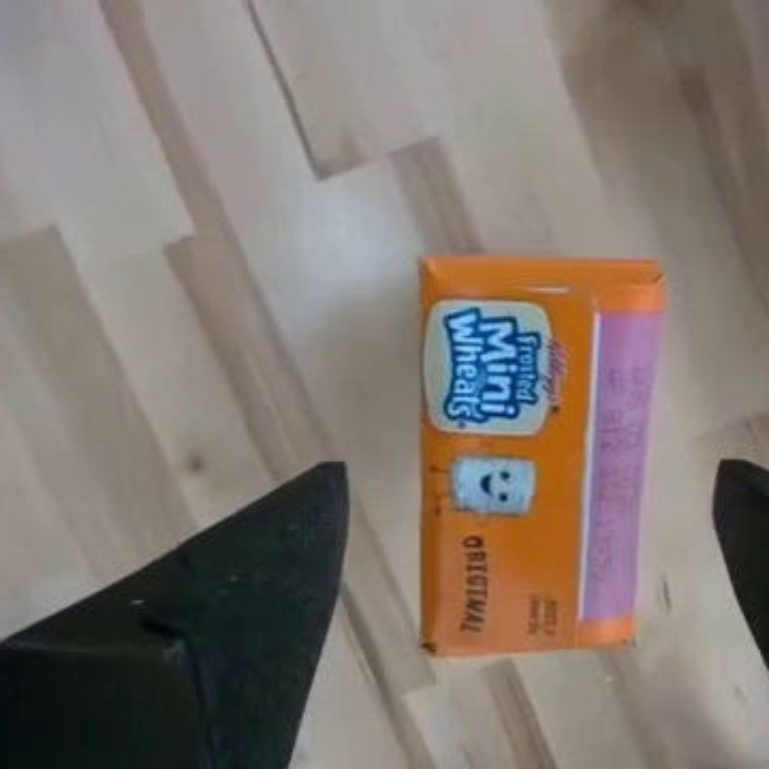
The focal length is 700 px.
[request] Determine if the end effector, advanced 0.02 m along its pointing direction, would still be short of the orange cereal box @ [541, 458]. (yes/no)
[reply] no
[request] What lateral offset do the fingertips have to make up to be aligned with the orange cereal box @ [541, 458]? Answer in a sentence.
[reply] The sideways correction needed to align the end effector with the orange cereal box @ [541, 458] is 0.001 m to the left.
